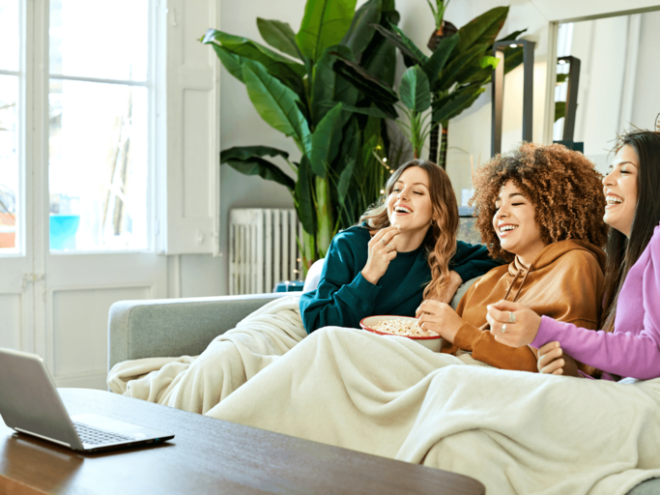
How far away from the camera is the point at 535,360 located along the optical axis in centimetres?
162

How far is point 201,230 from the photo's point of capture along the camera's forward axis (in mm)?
3920

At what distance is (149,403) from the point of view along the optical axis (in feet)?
4.44

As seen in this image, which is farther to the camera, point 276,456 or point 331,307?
point 331,307

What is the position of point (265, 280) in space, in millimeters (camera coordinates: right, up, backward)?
(-409, -211, -4109)

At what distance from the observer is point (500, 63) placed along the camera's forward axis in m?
2.98

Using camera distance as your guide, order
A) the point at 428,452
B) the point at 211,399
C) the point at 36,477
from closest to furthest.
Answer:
the point at 36,477
the point at 428,452
the point at 211,399

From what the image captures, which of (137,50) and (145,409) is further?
(137,50)

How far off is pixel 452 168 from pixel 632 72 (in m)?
1.26

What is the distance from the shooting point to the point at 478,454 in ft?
3.71

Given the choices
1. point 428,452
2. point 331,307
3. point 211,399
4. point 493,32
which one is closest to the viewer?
point 428,452

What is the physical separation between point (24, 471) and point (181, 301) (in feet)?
4.45

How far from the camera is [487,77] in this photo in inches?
138

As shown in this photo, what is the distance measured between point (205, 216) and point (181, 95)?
28.5 inches

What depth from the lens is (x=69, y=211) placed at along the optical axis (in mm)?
3680

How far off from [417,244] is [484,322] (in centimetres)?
48

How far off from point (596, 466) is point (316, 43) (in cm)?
292

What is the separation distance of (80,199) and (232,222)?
3.06 feet

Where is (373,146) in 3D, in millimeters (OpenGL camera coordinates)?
(262, 609, -3922)

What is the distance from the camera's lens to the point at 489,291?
1.91 meters

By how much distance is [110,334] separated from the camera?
222 cm

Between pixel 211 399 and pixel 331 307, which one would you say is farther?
pixel 331 307

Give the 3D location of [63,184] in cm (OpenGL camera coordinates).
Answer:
(-150, 36, -365)
